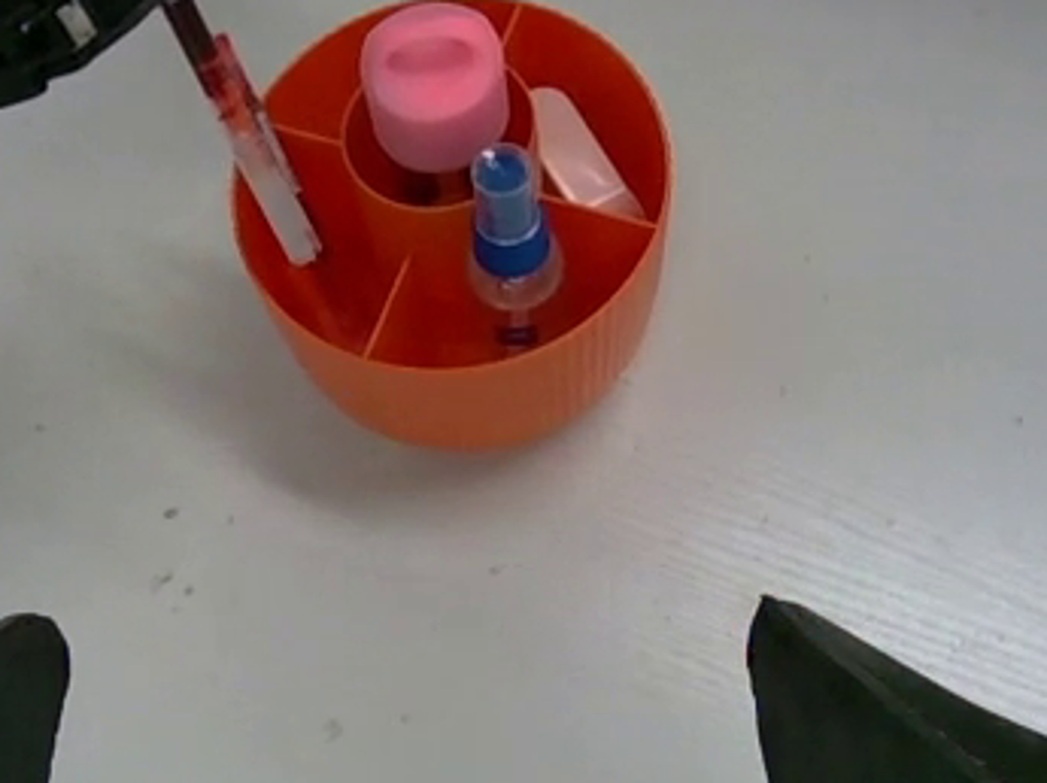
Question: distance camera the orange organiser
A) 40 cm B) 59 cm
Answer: A)

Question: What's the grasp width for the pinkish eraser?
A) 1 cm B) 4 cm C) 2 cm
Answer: B)

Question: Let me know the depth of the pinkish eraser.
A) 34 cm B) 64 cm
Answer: A)

